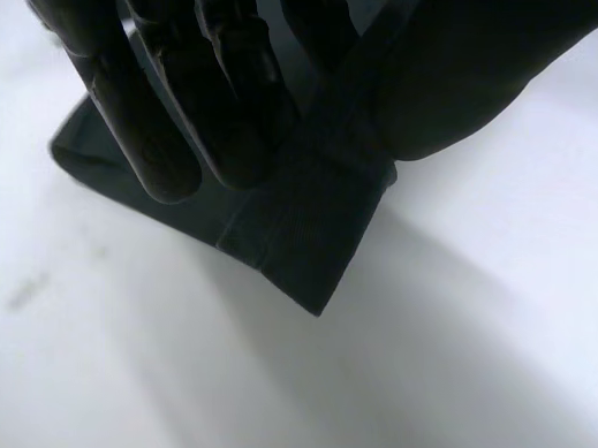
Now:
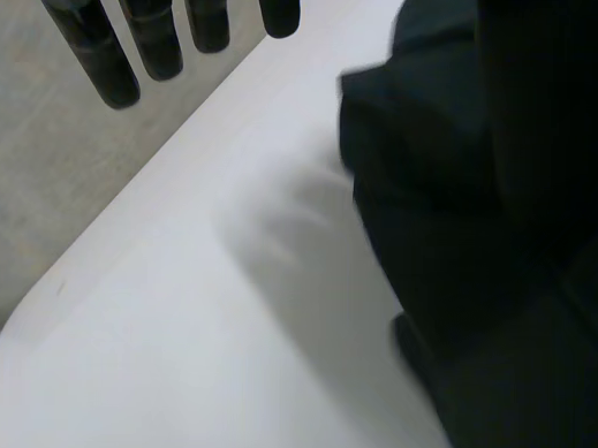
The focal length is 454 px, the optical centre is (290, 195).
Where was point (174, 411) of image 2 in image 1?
out of view
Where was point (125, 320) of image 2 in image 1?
out of view
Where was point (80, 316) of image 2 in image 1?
out of view
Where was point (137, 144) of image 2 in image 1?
out of view
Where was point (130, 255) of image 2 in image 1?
out of view
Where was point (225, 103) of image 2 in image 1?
out of view
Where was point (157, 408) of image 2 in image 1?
out of view
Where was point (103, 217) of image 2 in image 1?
out of view
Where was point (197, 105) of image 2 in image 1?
out of view
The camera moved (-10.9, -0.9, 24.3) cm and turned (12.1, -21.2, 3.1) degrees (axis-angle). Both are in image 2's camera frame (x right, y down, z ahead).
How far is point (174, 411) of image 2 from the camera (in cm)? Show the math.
Same point in image 1: out of view, so can't triangulate
Depth ≈ 20.4 cm
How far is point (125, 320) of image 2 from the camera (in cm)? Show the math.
Same point in image 1: out of view, so can't triangulate
Depth ≈ 29.9 cm
